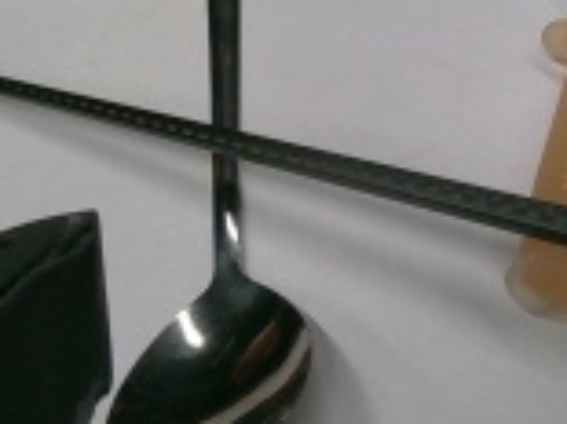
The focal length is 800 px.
I need to know: is the surface at (331, 217) nearer the camera than the surface at (426, 378) is?
=> no
Under 0.067 m from the camera, the surface at (550, 396)?
=> no
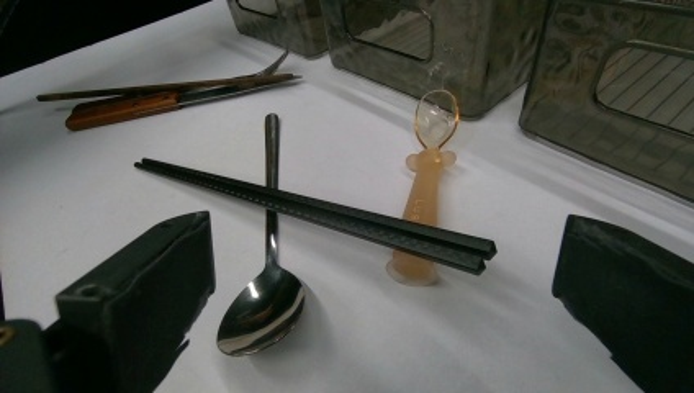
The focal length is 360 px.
I need to know: is the surface at (444, 282) nearer the camera than the surface at (558, 362) is?
=> no
Under 0.7 m from the camera, the surface at (308, 59)?
=> yes
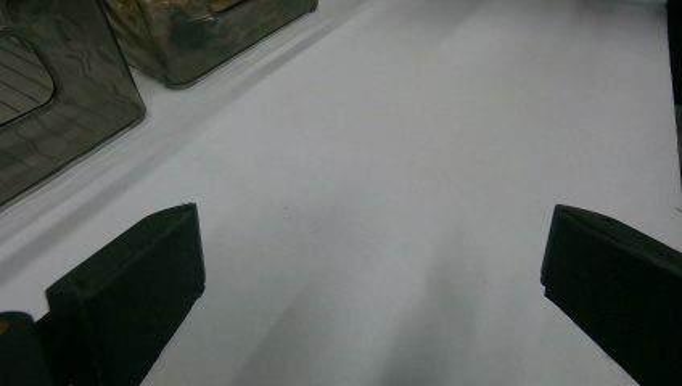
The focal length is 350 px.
I need to know: is the surface at (134, 160) nearer the camera than the surface at (383, 362) is?
=> no
Under 0.1 m from the camera, the surface at (110, 283)?
=> yes
